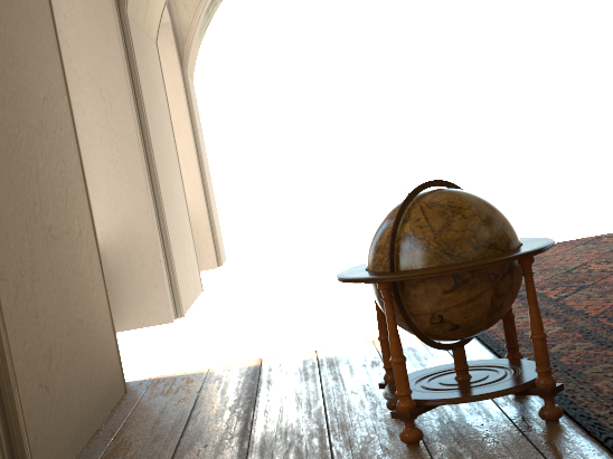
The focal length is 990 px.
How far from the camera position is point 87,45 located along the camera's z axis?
42.0ft

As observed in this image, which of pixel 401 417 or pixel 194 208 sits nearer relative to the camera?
pixel 401 417

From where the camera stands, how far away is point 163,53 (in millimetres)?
20620

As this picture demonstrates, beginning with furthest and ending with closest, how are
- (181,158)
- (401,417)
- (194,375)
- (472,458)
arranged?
(181,158)
(194,375)
(401,417)
(472,458)

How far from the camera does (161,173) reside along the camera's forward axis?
13.9 meters

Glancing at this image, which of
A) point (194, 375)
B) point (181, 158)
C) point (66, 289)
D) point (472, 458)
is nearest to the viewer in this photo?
point (472, 458)

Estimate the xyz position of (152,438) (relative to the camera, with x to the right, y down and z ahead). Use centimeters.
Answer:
(-107, 145, 679)

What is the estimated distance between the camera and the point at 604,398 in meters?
5.86

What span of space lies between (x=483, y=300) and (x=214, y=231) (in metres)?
15.9

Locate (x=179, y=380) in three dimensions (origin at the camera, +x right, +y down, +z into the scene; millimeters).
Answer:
(-1139, 1356, 8808)

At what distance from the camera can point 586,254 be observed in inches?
492

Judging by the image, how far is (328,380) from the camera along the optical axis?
25.4 ft

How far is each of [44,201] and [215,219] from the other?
14.7 m

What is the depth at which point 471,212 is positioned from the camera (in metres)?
5.66

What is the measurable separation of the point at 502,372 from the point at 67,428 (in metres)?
2.87

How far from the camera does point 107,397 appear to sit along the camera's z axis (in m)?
7.93

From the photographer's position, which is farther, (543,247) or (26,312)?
(26,312)

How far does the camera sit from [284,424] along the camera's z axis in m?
6.56

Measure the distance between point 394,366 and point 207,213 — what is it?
51.6 ft

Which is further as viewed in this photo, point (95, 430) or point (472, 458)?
point (95, 430)

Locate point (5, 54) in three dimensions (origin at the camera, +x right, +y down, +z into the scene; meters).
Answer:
(-2.07, -1.21, 6.71)

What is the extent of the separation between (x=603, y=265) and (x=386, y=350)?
5674 millimetres

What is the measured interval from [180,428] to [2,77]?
8.92ft
